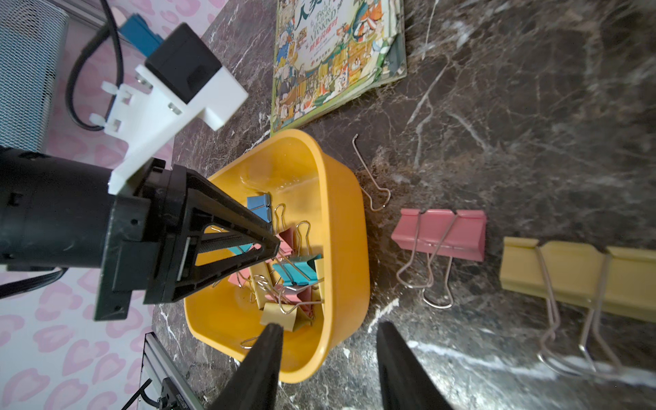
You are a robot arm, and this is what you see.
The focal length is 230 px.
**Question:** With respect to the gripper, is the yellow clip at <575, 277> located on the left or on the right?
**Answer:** right

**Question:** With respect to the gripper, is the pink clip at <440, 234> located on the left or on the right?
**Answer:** right

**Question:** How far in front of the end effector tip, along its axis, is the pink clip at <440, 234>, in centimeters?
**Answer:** It's 5.5 centimeters.

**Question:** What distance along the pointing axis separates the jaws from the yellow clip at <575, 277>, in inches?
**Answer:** 0.6 inches ahead.

